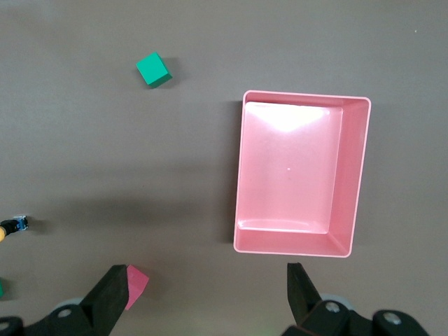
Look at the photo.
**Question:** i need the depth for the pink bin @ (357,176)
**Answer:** about 541 mm

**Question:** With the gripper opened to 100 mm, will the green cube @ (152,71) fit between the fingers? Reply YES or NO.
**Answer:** YES

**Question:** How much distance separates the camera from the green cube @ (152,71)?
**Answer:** about 544 mm

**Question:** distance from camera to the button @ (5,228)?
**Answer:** about 585 mm

